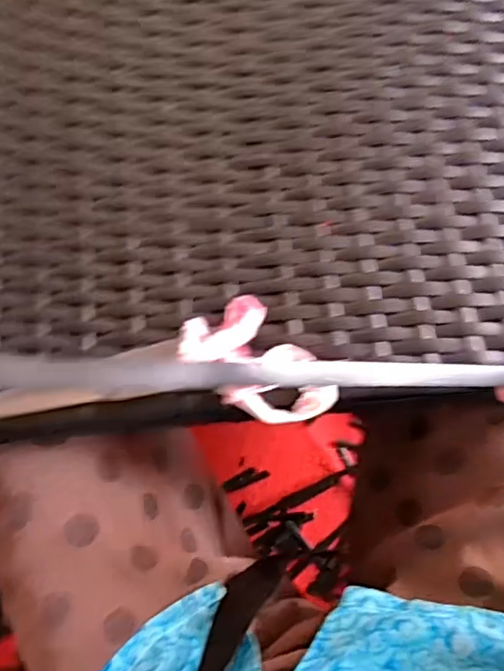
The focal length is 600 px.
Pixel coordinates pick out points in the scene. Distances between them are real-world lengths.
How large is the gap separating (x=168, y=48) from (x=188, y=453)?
0.948 ft

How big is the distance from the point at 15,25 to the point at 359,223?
0.879 ft

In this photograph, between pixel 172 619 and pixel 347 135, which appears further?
pixel 347 135

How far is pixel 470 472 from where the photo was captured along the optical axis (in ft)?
1.226

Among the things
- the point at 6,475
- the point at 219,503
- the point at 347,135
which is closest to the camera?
the point at 6,475

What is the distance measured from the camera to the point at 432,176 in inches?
15.45

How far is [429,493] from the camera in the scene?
0.385 meters

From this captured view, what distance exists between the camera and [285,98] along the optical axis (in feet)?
1.351

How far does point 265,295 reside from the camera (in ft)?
1.188

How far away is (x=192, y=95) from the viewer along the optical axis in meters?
0.407

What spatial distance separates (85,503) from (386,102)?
1.064 feet

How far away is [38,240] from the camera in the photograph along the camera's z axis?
36.8 centimetres

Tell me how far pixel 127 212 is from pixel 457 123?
0.743ft

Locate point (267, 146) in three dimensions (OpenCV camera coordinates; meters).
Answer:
(0.010, -0.123, 0.399)

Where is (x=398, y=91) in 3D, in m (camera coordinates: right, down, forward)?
(0.099, -0.164, 0.413)

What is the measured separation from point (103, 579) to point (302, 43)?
0.377 m

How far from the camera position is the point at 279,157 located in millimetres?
396

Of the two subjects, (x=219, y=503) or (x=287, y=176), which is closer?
(x=287, y=176)

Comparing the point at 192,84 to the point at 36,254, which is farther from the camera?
the point at 192,84

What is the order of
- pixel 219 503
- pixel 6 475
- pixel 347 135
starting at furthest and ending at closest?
pixel 219 503 > pixel 347 135 > pixel 6 475

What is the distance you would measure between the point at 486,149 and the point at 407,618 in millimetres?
300

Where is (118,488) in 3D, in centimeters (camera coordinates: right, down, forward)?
(-8.4, 9.6, 37.1)

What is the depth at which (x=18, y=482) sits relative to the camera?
358mm
